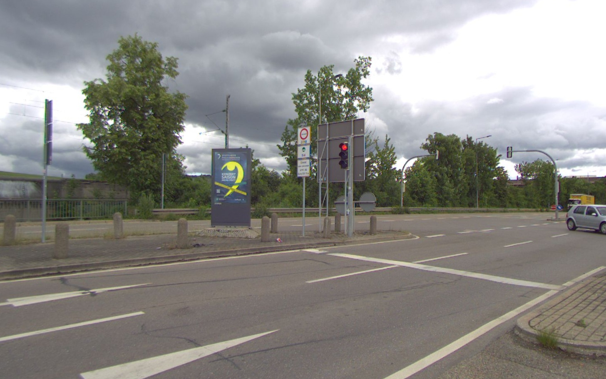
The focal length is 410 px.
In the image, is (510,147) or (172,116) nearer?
(172,116)

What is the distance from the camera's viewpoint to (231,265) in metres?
8.50

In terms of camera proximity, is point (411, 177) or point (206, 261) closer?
point (206, 261)

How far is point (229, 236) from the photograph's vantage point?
493 inches

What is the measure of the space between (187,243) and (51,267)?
3407mm

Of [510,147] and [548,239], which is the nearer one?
[548,239]

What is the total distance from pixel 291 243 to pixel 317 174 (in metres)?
5.27

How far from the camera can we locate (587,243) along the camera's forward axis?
14.4 m

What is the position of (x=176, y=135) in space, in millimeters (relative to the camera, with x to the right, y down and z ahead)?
(-8160, -3359, 26629)

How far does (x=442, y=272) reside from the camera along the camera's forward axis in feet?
26.5

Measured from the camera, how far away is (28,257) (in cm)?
818

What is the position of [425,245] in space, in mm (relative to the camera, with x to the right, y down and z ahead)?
(3797, 1666, 12585)

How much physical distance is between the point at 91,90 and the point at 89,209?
21.0 feet

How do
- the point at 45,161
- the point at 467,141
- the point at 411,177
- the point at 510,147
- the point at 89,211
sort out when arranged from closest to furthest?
1. the point at 45,161
2. the point at 89,211
3. the point at 510,147
4. the point at 411,177
5. the point at 467,141

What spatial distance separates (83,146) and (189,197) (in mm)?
6557

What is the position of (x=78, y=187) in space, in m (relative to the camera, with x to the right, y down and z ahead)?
(-14.84, -0.15, 27.18)

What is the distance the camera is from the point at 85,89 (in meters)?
22.6

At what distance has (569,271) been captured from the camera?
853cm

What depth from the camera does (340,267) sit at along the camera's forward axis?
839 centimetres

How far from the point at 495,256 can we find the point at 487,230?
28.2 feet

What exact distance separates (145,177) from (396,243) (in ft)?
53.7

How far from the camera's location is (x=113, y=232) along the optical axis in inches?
483

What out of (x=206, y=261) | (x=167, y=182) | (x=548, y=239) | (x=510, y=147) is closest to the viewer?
(x=206, y=261)
